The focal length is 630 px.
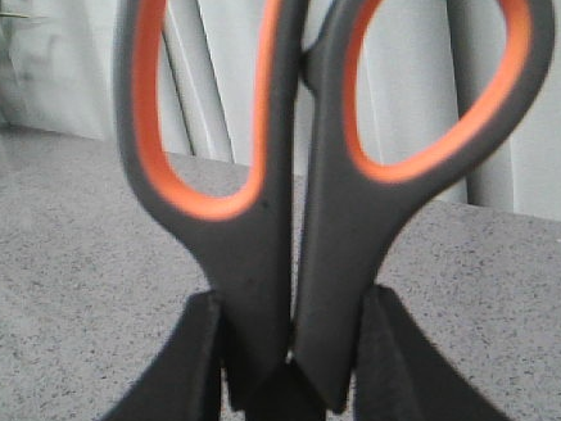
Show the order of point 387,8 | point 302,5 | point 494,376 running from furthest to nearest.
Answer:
point 387,8 > point 494,376 > point 302,5

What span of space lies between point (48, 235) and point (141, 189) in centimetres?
51.6

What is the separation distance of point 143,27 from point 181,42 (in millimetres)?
568

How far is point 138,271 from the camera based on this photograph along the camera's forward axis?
499 millimetres

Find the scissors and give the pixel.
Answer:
(312, 130)

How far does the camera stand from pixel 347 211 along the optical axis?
4.27 inches

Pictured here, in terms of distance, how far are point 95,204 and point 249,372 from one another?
561 millimetres

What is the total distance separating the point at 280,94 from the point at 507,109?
0.130 feet

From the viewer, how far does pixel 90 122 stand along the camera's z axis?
86.3cm

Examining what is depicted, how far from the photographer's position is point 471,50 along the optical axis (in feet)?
1.577

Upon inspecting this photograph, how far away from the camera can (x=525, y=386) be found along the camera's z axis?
325mm

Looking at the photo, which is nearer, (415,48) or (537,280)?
(537,280)

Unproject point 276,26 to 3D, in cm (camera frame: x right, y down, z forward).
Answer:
(-0.1, -3.2, 10.7)

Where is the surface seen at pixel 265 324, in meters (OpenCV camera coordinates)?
(-0.003, 0.020, 0.113)

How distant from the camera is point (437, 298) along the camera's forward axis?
0.407 metres

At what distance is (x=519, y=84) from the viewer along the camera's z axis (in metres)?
0.107

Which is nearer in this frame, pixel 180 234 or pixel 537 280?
pixel 180 234

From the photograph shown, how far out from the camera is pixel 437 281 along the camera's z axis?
1.391 feet
